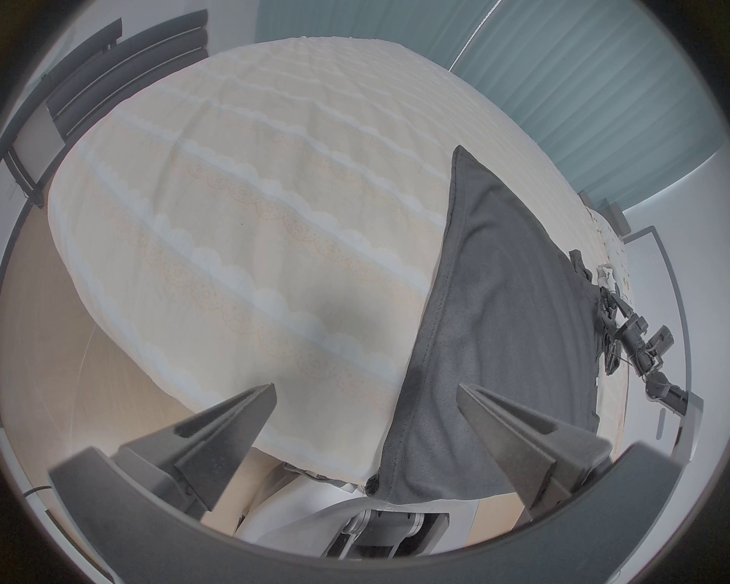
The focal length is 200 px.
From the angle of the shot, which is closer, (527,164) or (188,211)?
(188,211)

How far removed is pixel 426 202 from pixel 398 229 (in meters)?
0.06

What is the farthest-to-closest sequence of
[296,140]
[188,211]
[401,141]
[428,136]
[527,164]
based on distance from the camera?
[527,164] → [428,136] → [401,141] → [296,140] → [188,211]

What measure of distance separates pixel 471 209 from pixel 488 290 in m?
0.10

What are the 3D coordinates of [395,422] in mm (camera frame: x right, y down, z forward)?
(22, 93, 125)

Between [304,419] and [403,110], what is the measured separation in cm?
41.8

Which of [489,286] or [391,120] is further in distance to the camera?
[391,120]

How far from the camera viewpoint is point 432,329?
151 mm

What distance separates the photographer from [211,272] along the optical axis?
11.3 cm

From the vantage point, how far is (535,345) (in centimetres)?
19.5

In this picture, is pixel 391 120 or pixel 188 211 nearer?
pixel 188 211

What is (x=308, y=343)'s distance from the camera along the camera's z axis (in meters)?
0.12

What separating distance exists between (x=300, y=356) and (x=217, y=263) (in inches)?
3.35

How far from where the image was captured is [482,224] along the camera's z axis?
0.692 ft

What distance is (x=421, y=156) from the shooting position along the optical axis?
22.1 centimetres

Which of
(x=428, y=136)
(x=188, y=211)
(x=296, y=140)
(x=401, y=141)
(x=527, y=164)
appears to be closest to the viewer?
(x=188, y=211)

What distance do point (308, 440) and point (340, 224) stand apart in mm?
161

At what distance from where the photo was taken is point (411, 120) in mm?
246

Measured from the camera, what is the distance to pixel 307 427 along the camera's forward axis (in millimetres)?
111

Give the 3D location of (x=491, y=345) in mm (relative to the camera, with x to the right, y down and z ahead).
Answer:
(123, 51, 168)

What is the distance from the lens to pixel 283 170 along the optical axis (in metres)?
0.15

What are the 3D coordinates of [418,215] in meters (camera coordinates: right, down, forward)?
(0.053, -0.077, 0.187)

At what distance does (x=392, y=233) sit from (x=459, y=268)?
0.07 meters
